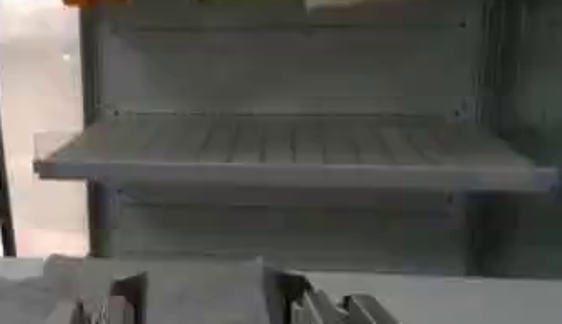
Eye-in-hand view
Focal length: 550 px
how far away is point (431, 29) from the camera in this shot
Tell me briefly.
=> 1.27 metres or so.
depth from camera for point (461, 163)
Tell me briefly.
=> That's 0.98 metres.
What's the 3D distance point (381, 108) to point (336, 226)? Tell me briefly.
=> 0.30 metres or so.
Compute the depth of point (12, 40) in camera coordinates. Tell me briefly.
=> About 1.50 metres from the camera.
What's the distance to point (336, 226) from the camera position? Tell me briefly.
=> Roughly 1.36 metres from the viewpoint.
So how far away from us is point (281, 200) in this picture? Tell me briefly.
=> About 1.34 metres.
